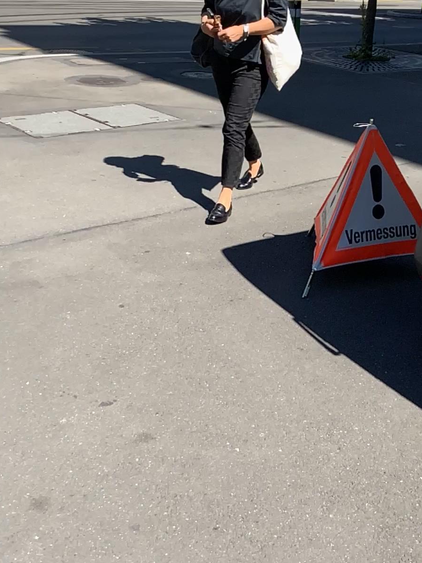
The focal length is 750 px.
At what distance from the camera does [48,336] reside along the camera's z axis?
285cm

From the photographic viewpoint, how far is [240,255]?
367 cm

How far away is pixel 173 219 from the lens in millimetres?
4116

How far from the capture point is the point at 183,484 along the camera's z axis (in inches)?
82.8

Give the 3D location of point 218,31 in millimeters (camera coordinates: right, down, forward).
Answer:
(44, -1357, 4092)

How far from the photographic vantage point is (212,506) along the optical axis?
2.02 meters

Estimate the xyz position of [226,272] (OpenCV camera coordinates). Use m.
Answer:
(0.07, -0.04, 3.45)

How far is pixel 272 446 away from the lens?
2273 millimetres

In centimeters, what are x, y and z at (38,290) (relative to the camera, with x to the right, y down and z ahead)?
(-73, 4, 321)

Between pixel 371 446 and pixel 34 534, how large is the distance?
3.31ft

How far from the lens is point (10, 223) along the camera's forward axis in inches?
156

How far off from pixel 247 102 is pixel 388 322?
162 cm

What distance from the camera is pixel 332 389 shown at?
8.44 feet

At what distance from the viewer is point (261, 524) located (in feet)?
6.44

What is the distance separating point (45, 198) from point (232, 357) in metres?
2.04
